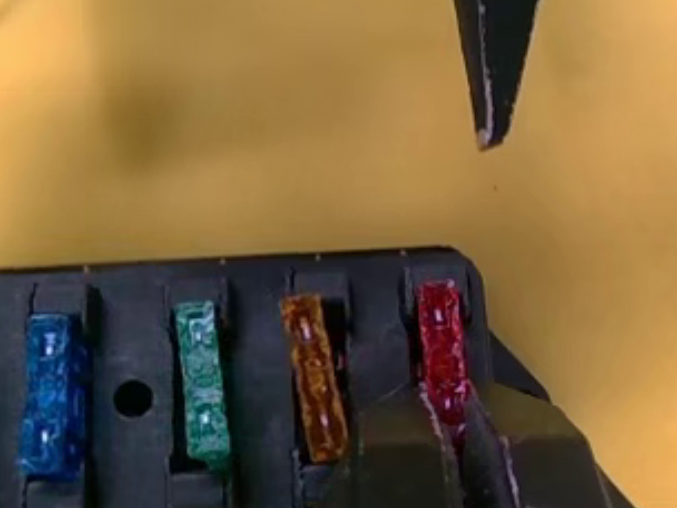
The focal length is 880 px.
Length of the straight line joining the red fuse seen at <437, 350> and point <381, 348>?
Best guess: 0.8 cm.
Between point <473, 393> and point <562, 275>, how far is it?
~4.1 cm
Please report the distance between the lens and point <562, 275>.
13.1 cm.
